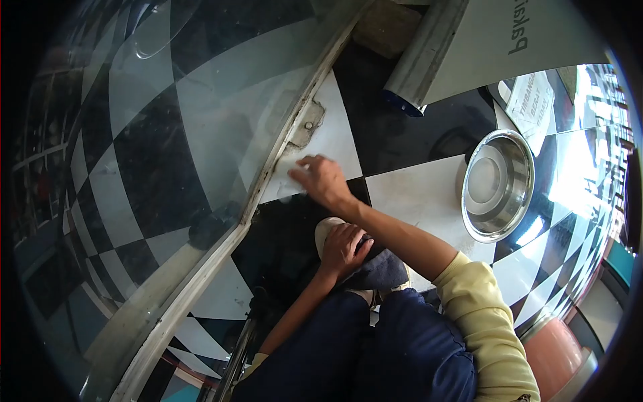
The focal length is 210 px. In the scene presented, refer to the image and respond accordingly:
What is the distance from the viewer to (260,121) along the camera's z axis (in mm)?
376

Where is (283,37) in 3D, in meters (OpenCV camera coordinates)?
(-0.087, -0.344, 0.328)

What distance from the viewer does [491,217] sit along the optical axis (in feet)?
1.385

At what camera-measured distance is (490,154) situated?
39.3cm

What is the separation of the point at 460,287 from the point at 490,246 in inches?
17.66

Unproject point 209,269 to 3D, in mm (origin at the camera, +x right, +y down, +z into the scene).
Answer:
(-190, 113, 287)

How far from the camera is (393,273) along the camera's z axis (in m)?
0.389

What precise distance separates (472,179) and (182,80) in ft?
2.587

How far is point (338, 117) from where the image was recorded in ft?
1.331

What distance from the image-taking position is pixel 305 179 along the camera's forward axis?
0.353m

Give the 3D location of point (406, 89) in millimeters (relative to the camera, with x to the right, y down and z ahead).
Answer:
(143, -194, 302)

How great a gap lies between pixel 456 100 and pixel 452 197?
0.790ft

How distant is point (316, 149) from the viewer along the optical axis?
42.8 centimetres

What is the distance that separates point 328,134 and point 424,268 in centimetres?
31.6

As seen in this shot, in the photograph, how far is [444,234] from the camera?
473 millimetres

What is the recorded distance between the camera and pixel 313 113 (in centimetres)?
39.9

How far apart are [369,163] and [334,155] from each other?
0.078 meters
